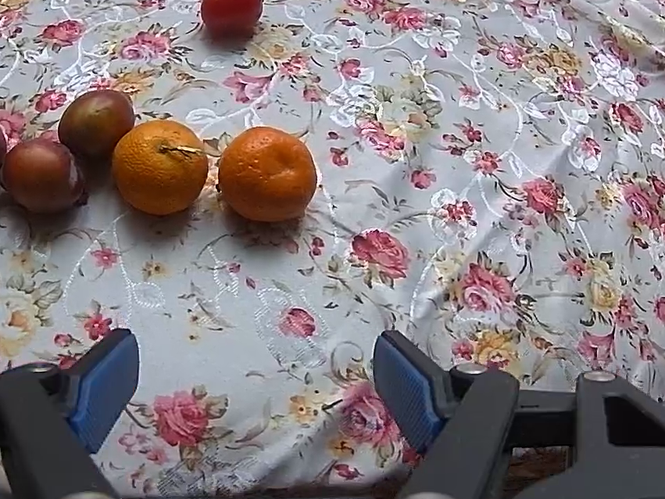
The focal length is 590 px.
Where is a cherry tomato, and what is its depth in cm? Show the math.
Location: (231, 8)
Endpoints: (202, 3), (261, 14)
Span in pixels = √((261 − 202)² + (14 − 3)²) = 60 px
Actual span ≈ 3.4 cm
Distance = focal length × actual span / span in pixels = 590 × 3.4 / 60 = 33.4 cm
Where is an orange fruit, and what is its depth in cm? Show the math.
Location: (266, 166)
Endpoints: (219, 174), (316, 174)
Span in pixels = 316 − 219 = 97 px
Actual span ≈ 4.3 cm
Distance = focal length × actual span / span in pixels = 590 × 4.3 / 97 = 26.2 cm
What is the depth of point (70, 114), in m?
0.26
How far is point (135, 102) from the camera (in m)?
0.30
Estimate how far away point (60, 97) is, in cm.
29.4
